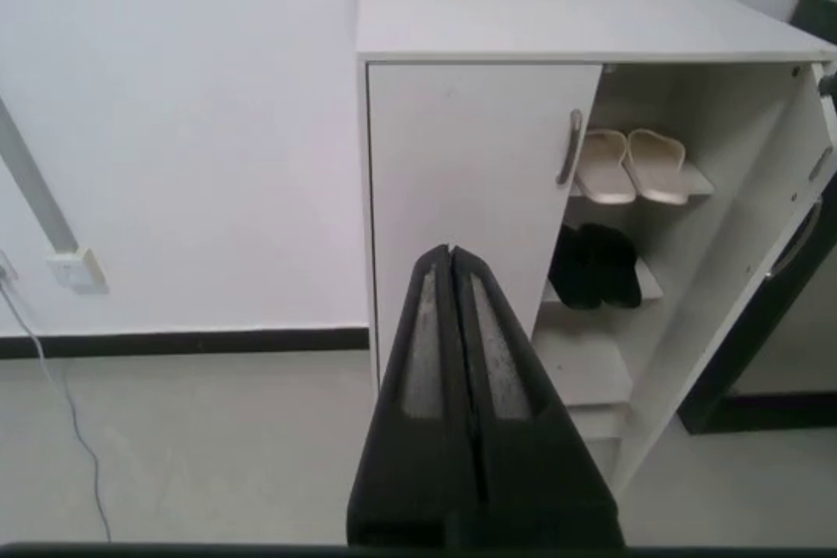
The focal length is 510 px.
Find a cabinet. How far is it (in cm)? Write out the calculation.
Position in the image: (475, 185)
Opposite edges: (368, 246), (783, 246)
Size in pixels = 783 − 368 = 415 px
Actual size ≈ 53.5 cm
Depth = focal length × actual size ÷ size in pixels = 510 × 53.5 ÷ 415 = 65.7 cm
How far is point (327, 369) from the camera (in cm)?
122.3
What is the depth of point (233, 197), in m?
0.960
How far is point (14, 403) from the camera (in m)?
1.145
